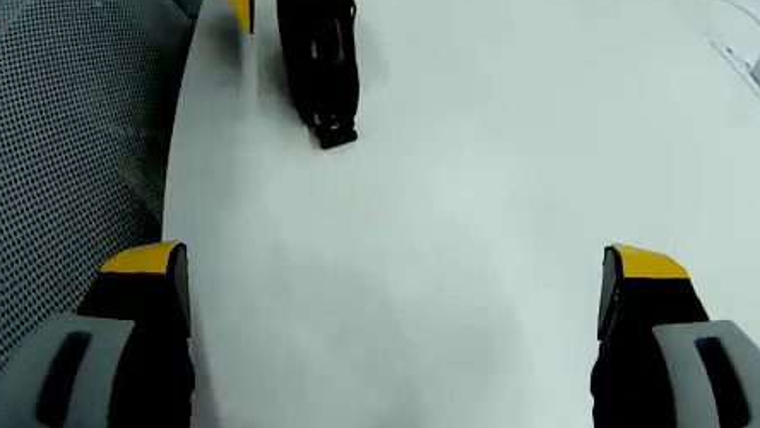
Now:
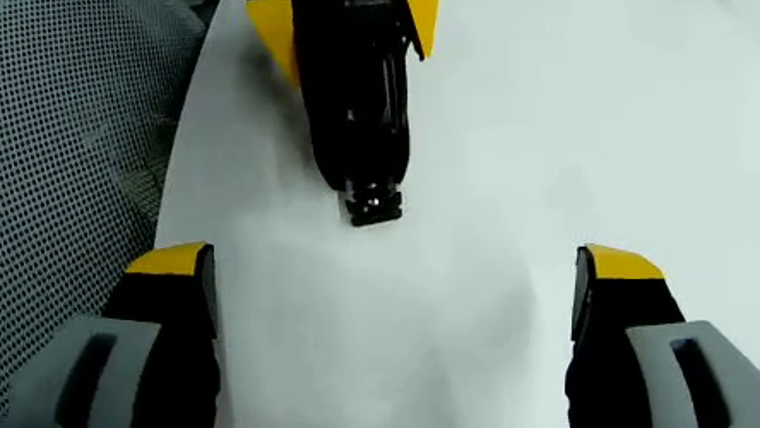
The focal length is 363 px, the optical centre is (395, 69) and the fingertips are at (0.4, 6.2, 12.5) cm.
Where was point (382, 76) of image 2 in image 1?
[338, 29]
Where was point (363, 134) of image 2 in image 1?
[326, 76]
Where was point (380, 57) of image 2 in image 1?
[333, 17]
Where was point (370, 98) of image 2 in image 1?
[326, 40]
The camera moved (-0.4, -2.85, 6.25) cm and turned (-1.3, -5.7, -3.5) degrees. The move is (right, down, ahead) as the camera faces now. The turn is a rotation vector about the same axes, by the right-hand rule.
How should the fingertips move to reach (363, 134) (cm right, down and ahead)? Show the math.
In image 1: (326, 76)
Lens distortion: small
Without the rotation = (326, 76) rotated by (1.3, 5.7, 3.5) degrees = (363, 65)
Shift in y = 65 − 134 = -69 px
Pixels from centre = 65 − 69 = -4 px
Depth = (focal length × move down − pixels from centre × move ahead) ÷ shift = (363 × (-2.85) − (-4) × 6.25) ÷ (-69) = (-1034.55 − (-25)) ÷ (-69) = -1009.55 ÷ (-69) = 14.6 cm
Right of the camera = (x − centre x) × depth ÷ focal length = (363 − 395) × 14.6 ÷ 363 = -1.3 cm
Down from the camera = (y − centre y) × depth ÷ focal length = (134 − 69) × 14.6 ÷ 363 = 2.6 cm
From the fingertips = (right, down, depth) − fingertips = (-1.3, 2.6, 14.6) − (0.4, 6.2, 12.5) = (-1.7, -3.6, 2.1) cm
Is that point where the fingertips would close? no
